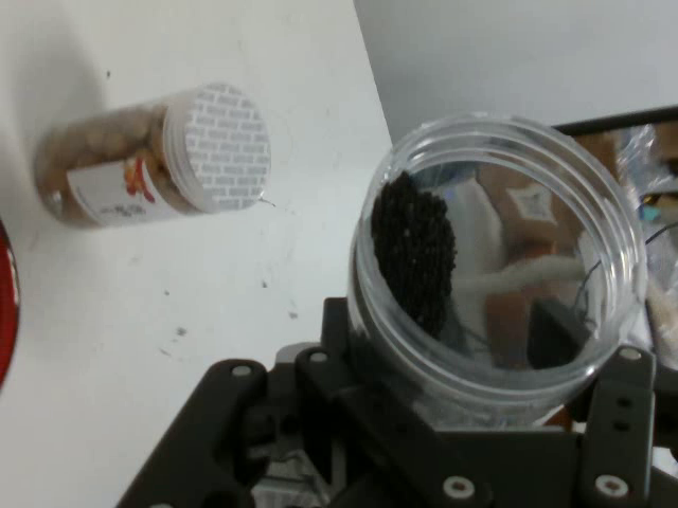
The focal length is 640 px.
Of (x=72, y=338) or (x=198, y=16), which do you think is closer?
(x=72, y=338)

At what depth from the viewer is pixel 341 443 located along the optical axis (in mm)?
120

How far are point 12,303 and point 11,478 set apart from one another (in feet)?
0.38

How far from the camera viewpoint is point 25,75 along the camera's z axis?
1.190 ft

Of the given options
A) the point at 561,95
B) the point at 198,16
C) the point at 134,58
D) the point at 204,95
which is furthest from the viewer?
the point at 561,95

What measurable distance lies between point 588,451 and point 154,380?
0.36 m

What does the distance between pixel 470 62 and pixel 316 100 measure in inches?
18.40

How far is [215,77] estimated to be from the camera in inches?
19.63

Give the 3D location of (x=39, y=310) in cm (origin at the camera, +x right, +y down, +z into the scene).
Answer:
(-16.7, 3.2, 36.0)

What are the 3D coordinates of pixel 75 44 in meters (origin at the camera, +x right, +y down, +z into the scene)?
(-0.160, -0.127, 0.392)

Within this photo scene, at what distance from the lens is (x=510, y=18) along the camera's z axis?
0.93 m

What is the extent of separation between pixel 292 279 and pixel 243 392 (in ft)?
1.42

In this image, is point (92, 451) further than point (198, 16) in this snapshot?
No

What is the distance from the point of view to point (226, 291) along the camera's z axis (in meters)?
0.49

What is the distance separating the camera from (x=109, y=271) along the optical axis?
0.40 metres

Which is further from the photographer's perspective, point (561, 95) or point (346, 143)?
point (561, 95)

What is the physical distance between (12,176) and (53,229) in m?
0.04

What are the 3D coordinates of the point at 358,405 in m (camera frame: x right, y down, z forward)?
(0.003, 0.027, 0.114)

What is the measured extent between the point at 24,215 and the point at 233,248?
17.1 centimetres

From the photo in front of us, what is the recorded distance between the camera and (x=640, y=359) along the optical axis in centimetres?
14.4

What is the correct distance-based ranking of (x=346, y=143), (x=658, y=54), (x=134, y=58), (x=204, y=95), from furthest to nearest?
(x=658, y=54)
(x=346, y=143)
(x=134, y=58)
(x=204, y=95)

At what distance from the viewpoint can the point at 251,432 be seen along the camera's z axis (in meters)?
0.13

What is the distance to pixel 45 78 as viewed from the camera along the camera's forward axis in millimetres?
372
